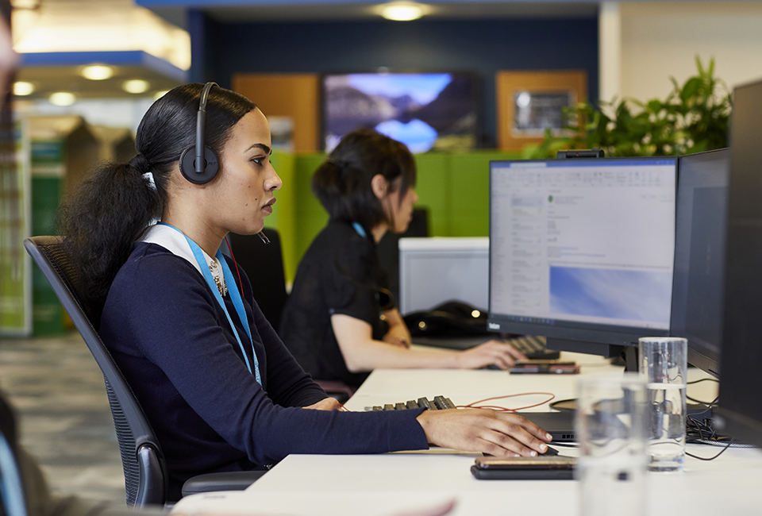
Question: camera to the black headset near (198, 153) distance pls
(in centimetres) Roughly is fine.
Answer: Its depth is about 173 centimetres.

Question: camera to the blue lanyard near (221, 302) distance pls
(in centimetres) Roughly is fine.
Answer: Its depth is about 175 centimetres.

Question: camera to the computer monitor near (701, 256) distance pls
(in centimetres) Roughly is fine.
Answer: Its depth is about 172 centimetres.

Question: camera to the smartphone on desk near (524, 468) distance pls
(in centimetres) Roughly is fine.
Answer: Its depth is about 149 centimetres.

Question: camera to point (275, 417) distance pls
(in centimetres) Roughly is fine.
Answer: Its depth is about 161 centimetres.

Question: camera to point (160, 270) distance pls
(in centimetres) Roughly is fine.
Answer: Its depth is about 167 centimetres.

